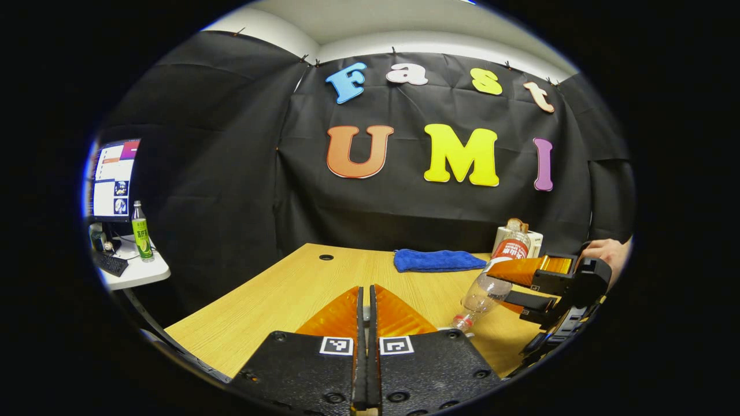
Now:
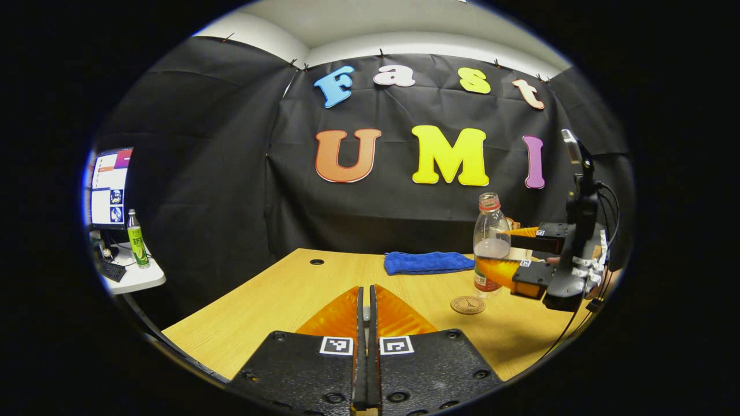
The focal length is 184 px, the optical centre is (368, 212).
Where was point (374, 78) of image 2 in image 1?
[387, 76]
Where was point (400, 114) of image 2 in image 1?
[413, 112]
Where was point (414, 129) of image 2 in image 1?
[426, 127]
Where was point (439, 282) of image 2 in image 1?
[448, 281]
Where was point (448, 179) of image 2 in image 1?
[460, 178]
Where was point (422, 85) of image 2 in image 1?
[435, 84]
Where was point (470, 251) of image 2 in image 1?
[479, 250]
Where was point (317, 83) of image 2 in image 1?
[328, 79]
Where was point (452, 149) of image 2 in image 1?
[464, 149]
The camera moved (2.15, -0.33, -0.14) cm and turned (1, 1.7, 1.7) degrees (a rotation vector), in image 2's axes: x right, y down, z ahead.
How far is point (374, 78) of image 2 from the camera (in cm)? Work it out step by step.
Same point in image 1: (387, 76)
Lens distortion: too large to triangulate
Depth by eye ≈ 77.3 cm
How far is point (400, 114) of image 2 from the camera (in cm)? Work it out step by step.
Same point in image 1: (413, 112)
Lens distortion: too large to triangulate
Depth by eye ≈ 74.9 cm
